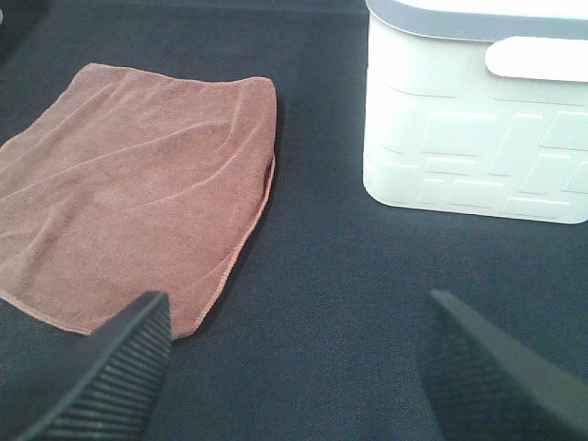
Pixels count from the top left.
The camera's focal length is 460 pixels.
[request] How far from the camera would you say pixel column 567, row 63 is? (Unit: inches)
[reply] 11.2in
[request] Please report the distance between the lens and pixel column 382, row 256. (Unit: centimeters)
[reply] 40.6cm
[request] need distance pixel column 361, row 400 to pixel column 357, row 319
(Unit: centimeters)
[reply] 6.2cm
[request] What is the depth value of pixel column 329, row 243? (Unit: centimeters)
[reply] 41.6cm
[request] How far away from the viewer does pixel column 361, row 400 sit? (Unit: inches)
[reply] 13.1in
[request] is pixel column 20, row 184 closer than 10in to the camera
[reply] no
